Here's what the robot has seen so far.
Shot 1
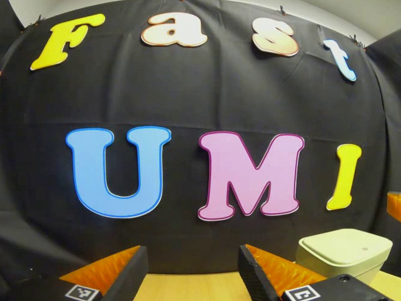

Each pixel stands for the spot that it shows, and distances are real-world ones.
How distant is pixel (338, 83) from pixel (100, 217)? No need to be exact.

1095 mm.

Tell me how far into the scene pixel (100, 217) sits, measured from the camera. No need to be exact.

528 mm.

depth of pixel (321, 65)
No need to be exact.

643 mm.

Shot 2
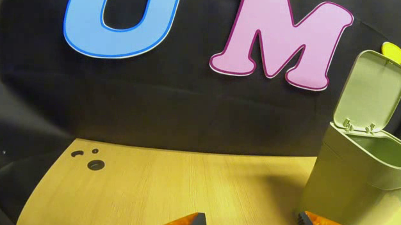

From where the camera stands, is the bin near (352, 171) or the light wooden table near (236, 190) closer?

The bin.

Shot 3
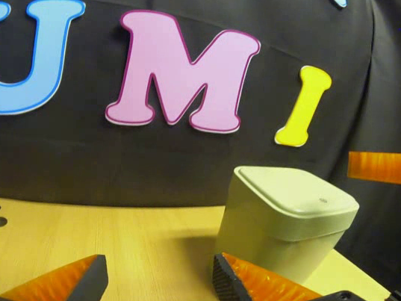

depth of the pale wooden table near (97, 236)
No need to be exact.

541 mm.

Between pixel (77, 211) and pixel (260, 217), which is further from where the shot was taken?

Pixel (77, 211).

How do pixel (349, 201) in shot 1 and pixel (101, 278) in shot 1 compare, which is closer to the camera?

Pixel (101, 278) in shot 1.

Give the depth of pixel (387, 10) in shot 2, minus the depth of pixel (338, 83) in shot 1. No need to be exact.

-258 mm.

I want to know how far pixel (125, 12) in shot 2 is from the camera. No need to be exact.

403 mm.

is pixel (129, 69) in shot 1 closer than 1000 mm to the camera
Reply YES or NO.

YES.

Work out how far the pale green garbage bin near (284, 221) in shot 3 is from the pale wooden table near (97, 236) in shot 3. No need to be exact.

469 mm.

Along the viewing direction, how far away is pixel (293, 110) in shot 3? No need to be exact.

714 mm.

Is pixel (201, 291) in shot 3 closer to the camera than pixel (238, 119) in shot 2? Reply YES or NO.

YES.

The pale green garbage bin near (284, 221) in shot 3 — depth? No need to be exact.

306 mm.

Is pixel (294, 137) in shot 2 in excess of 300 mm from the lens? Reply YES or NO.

YES.

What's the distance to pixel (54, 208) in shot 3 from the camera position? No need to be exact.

603 mm.

